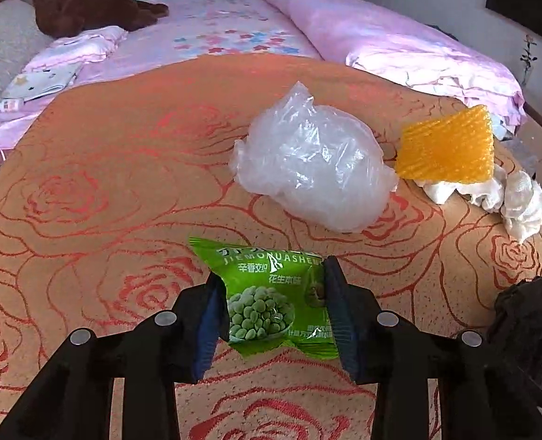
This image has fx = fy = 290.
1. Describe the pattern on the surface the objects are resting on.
It has red line drawings of roses and swirling curves on an orange-brown background.
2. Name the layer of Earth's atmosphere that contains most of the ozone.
The stratosphere
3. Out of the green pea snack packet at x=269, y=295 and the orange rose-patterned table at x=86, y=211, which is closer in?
the green pea snack packet
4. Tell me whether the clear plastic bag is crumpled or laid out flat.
Crumpled into a bunch
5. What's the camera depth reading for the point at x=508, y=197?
173 millimeters
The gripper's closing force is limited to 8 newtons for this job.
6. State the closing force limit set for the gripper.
The closing force limit is 8 newtons.
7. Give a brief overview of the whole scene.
A dark gripper is reaching over an orange-brown patterned surface, with a green packet between its fingers. A crumpled clear plastic bag, a yellow-orange item and some twisted white material lie further back. Behind the surface there is pink and floral bedding with something brown and furry on it.
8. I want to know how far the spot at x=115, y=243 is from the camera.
161 millimeters
